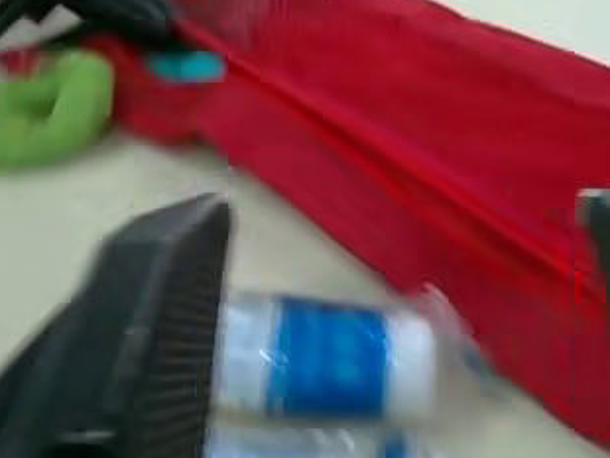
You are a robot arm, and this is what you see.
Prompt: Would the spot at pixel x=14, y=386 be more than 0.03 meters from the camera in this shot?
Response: Yep.

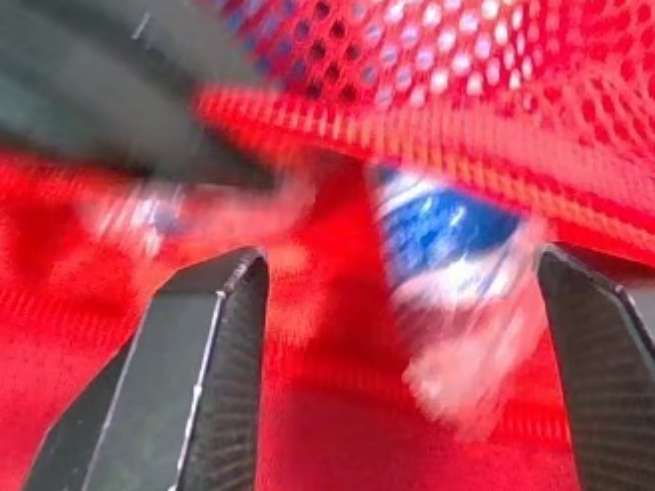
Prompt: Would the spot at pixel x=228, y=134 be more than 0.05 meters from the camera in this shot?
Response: Yep.

